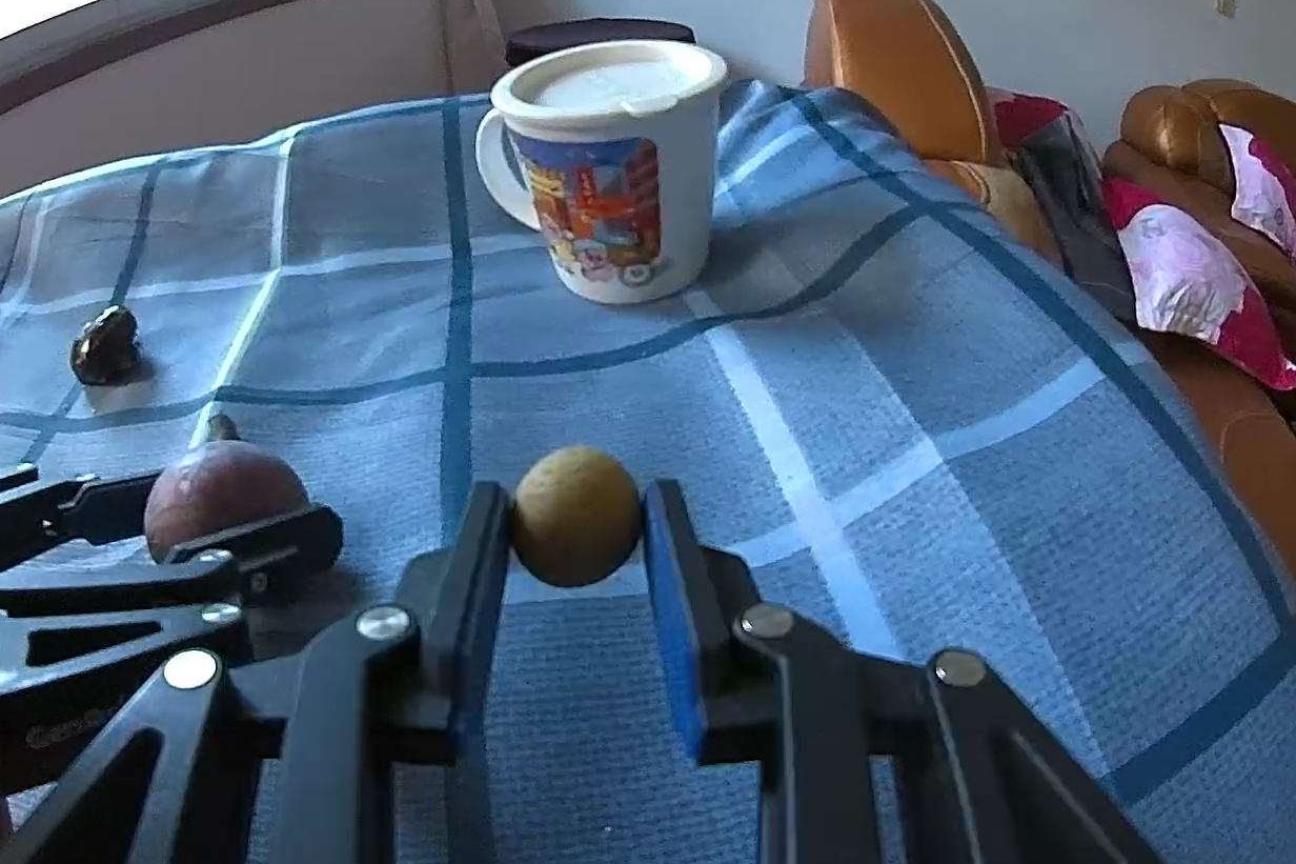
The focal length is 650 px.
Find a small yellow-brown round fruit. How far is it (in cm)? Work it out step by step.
Position in the image: (574, 501)
Edge pixels: (576, 447), (576, 586)
Size in the image = 586 - 447 = 139 px
Physical size ≈ 2.6 cm
Distance = focal length · physical size / size in the image = 650 · 2.6 / 139 = 12.2 cm
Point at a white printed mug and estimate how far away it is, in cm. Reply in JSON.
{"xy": [609, 131], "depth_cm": 22.7}
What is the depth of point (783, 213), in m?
0.28
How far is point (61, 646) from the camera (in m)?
0.07
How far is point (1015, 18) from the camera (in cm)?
162.4
